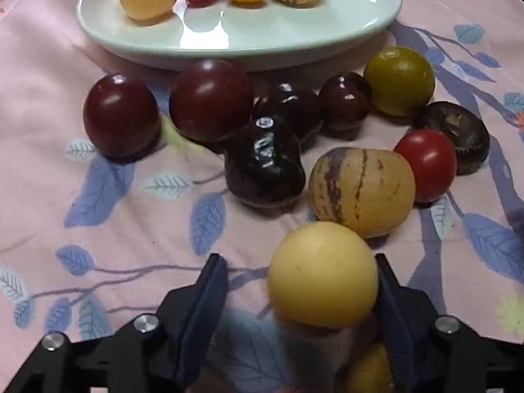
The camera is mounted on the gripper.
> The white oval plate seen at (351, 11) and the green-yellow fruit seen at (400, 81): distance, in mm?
117 millimeters
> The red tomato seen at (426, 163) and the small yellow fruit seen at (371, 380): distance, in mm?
89 millimeters
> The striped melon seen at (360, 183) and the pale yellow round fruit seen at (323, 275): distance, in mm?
34 millimeters
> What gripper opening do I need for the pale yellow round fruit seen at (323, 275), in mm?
35 millimeters
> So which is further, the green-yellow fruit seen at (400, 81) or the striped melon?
the green-yellow fruit
